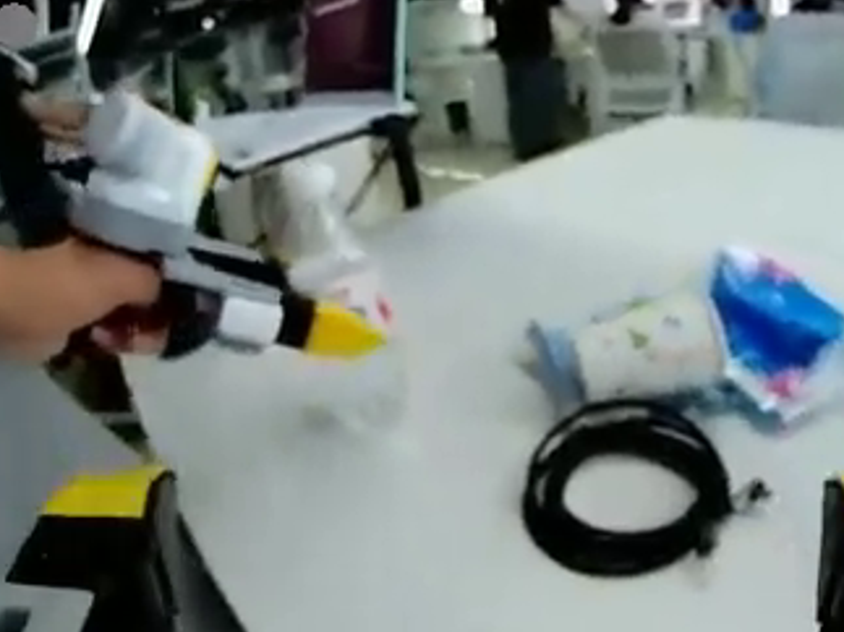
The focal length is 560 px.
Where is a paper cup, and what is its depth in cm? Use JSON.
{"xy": [654, 348], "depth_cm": 29.5}
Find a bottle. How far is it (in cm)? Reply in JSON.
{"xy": [356, 398], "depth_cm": 38.2}
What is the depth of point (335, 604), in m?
0.220
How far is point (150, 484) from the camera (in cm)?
8.6
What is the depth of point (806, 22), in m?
1.135
